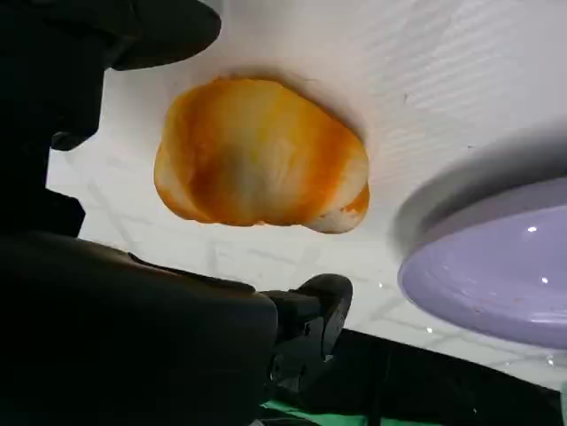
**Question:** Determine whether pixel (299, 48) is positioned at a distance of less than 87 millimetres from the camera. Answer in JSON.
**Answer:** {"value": false}

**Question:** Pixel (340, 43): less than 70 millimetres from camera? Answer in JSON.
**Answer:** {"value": false}

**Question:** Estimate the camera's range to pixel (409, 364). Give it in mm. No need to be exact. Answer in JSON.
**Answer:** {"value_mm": 784}

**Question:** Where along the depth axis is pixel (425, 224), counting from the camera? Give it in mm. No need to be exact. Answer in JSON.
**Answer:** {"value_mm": 198}

